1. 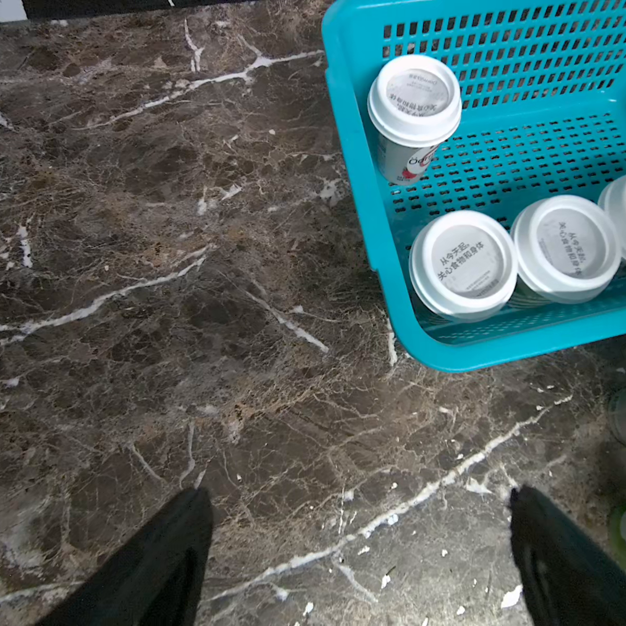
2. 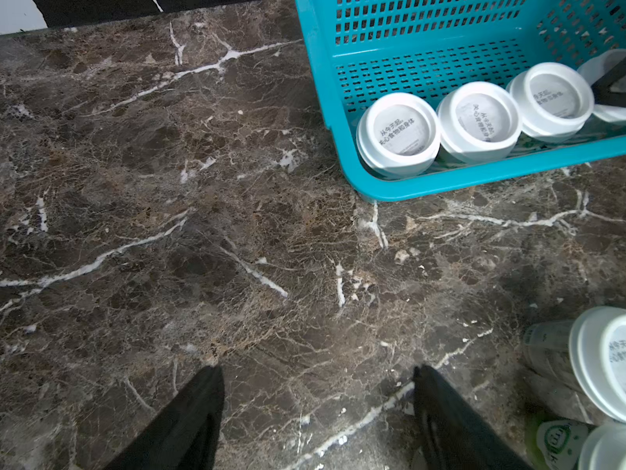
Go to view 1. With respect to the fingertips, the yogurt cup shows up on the right side of the frame.
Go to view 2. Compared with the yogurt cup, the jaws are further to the left in the image.
